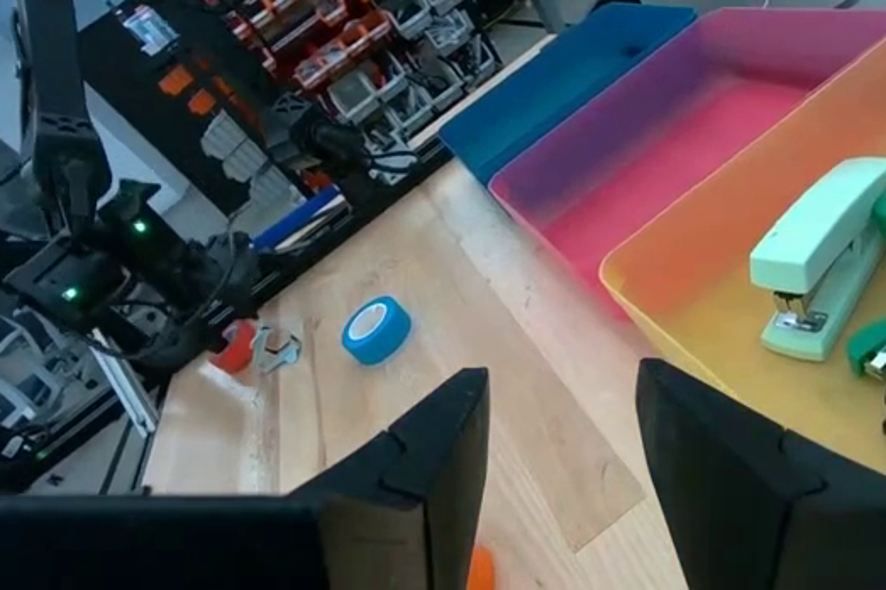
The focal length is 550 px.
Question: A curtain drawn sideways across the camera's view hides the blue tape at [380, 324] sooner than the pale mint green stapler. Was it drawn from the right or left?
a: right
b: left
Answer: b

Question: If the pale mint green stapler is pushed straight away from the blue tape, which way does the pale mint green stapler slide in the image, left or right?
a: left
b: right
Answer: b

